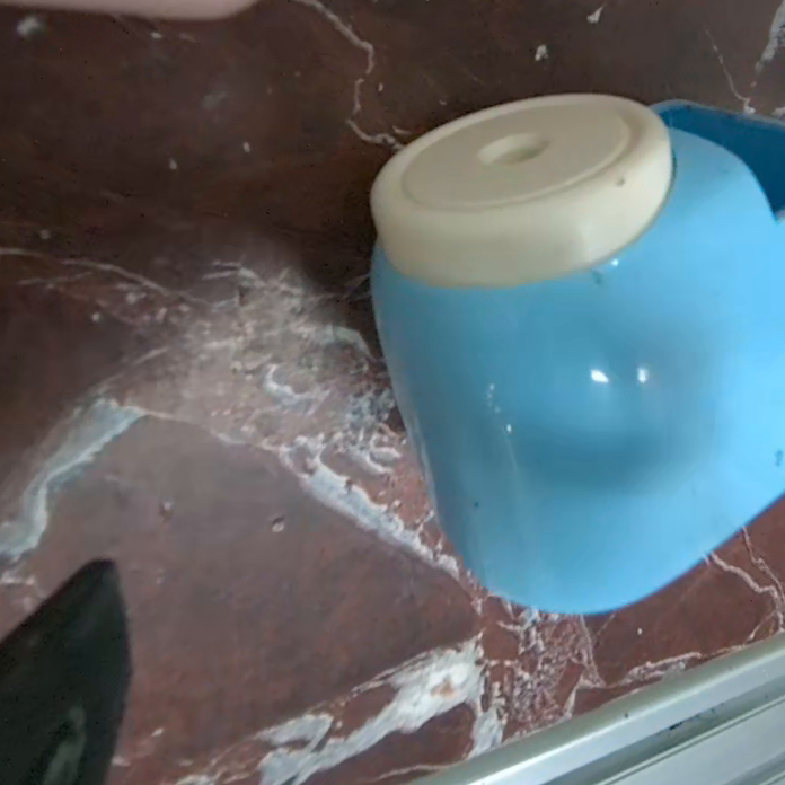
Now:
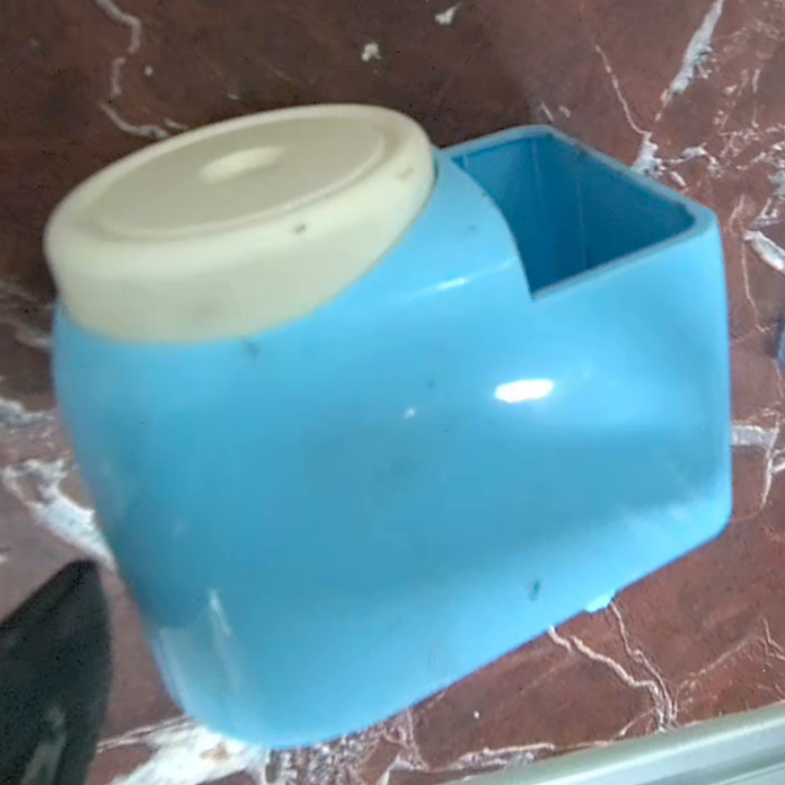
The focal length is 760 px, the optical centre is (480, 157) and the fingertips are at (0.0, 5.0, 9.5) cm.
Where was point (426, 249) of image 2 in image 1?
[699, 189]
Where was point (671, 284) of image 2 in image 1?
out of view
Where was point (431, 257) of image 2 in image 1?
[704, 194]
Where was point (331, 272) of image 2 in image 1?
[642, 213]
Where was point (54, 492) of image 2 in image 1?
[317, 462]
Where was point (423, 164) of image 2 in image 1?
[662, 129]
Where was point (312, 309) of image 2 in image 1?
[631, 243]
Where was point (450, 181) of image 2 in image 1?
[684, 140]
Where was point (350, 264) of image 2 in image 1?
[650, 206]
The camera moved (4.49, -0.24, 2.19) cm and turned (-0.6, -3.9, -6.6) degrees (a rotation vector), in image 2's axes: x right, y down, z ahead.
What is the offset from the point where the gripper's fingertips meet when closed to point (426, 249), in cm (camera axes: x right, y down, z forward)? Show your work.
Match in image 1: (699, 189)
Lens distortion: small
Corrected for the turn = (699, 189) rotated by (0.6, 3.9, 6.6) degrees = (751, 210)
Parallax in x = 751 − 426 = 325 px
Pixels from centre = 751 − 480 = 271 px
Depth = (focal length × move right − pixels from centre × move ahead) / parallax = (760 × 4.49 − 271 × 2.19) / 325 = (3412.4 − 593.49) / 325 = 2818.91 / 325 = 8.7 cm
Right of the camera = (x − centre x) × depth / focal length = (426 − 480) × 8.7 / 760 = -0.6 cm
Down from the camera = (y − centre y) × depth / focal length = (249 − 157) × 8.7 / 760 = 1.1 cm
From the fingertips = (right, down, depth) − fingertips = (-0.6, 1.1, 8.7) − (0.0, 5.0, 9.5) = (-0.6, -3.9, -0.8) cm
Would the fingertips close on that exact spot? no
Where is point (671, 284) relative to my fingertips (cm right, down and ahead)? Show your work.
Match in image 1: out of view, so can't triangulate
Depth ≈ 9.7 cm
Right of the camera = (x − centre x) × depth / focal length = (671 − 480) × 9.7 / 760 = 2.4 cm
Down from the camera = (y − centre y) × depth / focal length = (284 − 157) × 9.7 / 760 = 1.6 cm
From the fingertips = (right, down, depth) − fingertips = (2.4, 1.6, 9.7) − (0.0, 5.0, 9.5) = (2.4, -3.4, 0.2) cm
Would the fingertips close on that exact spot? no
